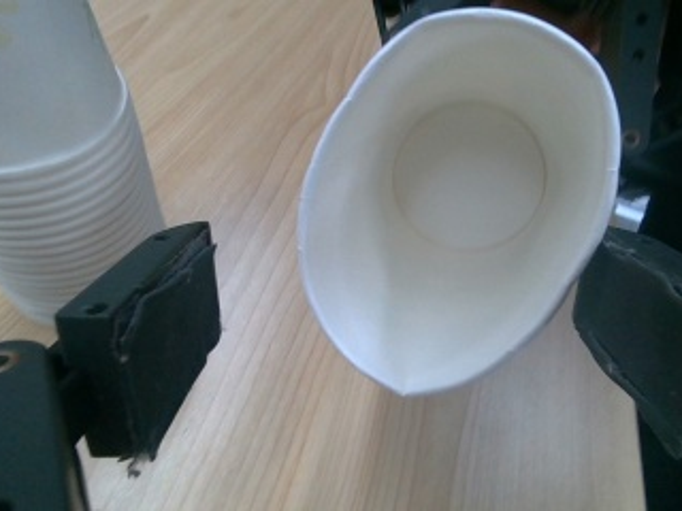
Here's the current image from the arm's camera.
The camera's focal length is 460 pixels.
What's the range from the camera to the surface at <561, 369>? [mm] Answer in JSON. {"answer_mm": 237}
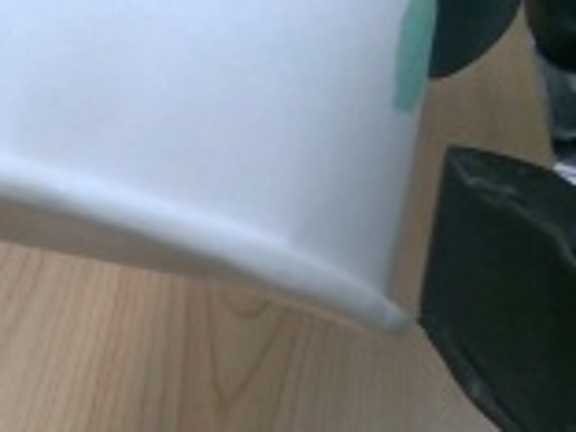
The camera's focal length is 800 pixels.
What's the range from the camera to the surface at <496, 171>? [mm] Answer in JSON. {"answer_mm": 106}
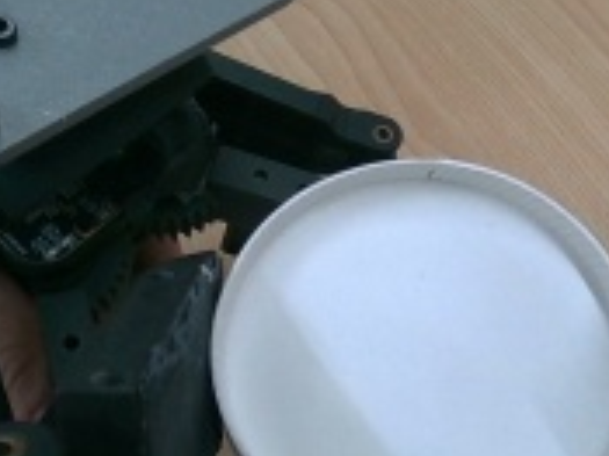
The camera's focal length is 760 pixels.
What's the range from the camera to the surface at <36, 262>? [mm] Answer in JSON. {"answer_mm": 154}
